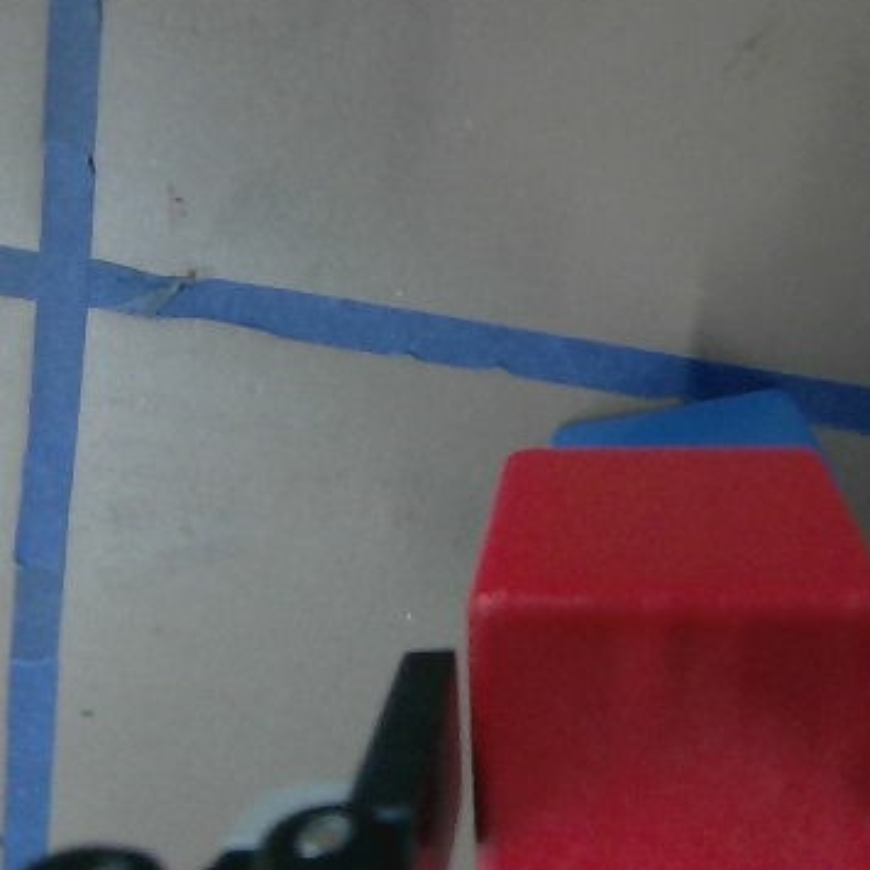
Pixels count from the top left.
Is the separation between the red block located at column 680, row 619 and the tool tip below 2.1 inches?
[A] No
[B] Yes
B
